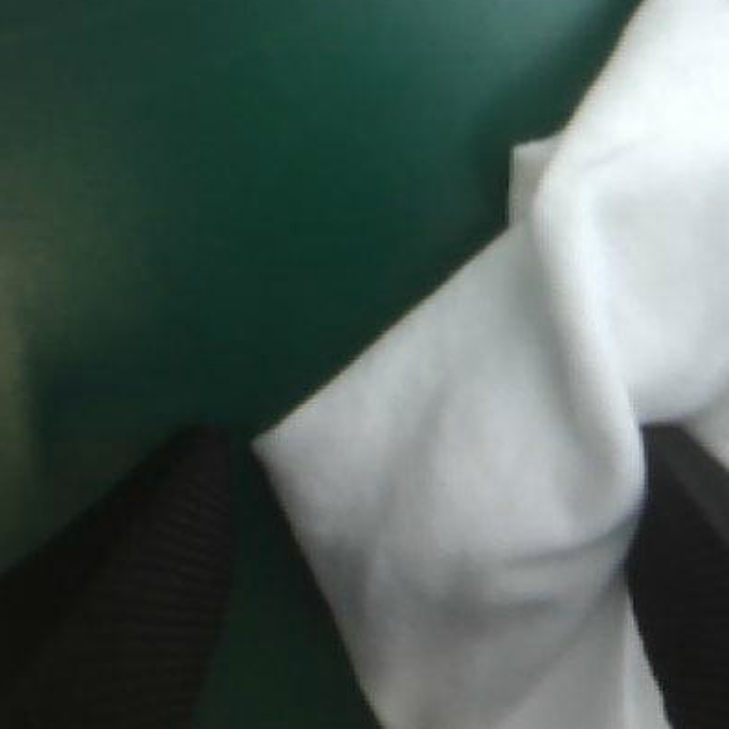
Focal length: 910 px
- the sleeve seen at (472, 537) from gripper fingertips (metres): 0.012
